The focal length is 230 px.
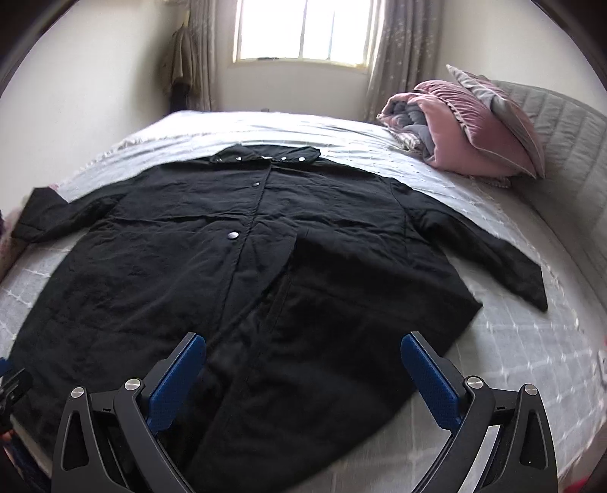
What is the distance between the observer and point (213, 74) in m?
1.66

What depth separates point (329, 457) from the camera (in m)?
0.13

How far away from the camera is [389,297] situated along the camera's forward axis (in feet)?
0.77

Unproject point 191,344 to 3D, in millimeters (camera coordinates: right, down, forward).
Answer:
(-50, 35, 93)

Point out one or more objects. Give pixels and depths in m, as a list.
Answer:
- long black quilted coat [243, 288]: 0.229 m

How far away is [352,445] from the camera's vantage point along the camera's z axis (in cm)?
13.5

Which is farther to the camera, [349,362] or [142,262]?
[142,262]

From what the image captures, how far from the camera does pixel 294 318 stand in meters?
0.21

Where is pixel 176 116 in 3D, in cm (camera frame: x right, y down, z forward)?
(-80.1, -94.7, 110.8)

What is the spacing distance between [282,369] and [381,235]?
0.24 m

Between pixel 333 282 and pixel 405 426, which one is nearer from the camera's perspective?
pixel 405 426

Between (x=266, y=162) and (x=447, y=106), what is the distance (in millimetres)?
769

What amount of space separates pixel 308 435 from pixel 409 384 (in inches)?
3.80

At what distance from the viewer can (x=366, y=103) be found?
5.938ft

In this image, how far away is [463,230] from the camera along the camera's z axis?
34.3cm

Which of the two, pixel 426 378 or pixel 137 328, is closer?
pixel 426 378

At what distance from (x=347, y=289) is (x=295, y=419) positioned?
0.451 ft

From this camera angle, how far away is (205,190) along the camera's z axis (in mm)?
372
